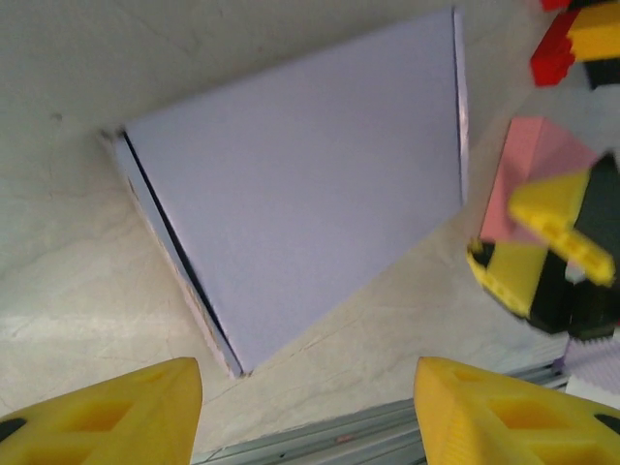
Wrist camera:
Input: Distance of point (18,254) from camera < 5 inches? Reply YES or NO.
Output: NO
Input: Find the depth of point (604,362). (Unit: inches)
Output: 24.9 inches
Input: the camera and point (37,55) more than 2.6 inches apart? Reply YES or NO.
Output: YES
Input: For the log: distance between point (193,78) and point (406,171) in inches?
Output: 5.1 inches
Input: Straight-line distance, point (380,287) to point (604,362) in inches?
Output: 23.1 inches
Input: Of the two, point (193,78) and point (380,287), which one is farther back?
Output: point (380,287)
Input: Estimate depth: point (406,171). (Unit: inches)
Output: 9.0 inches
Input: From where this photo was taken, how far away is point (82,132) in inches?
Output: 6.1 inches
